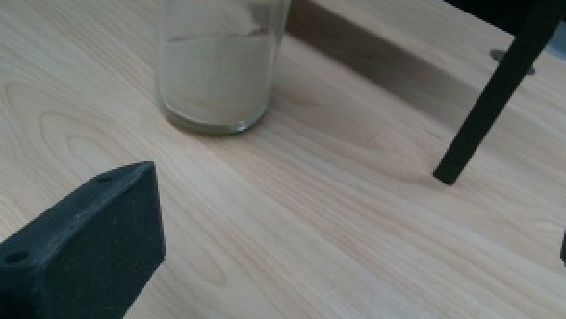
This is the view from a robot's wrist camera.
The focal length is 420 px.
I want to know how far the jar is from the camera. Measure in cm. Roughly is fine. Spell it out.

fourteen centimetres

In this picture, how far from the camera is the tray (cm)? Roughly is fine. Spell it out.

no tray in view

